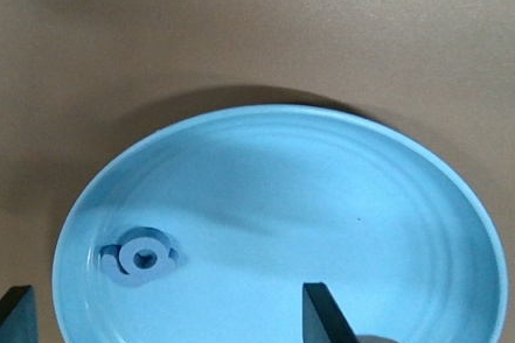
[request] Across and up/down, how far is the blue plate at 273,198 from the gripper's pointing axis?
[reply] Right 4.4cm, up 2.2cm.
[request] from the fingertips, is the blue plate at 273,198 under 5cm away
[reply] No.
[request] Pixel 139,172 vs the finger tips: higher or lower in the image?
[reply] Higher.
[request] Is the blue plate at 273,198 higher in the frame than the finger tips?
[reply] Yes.
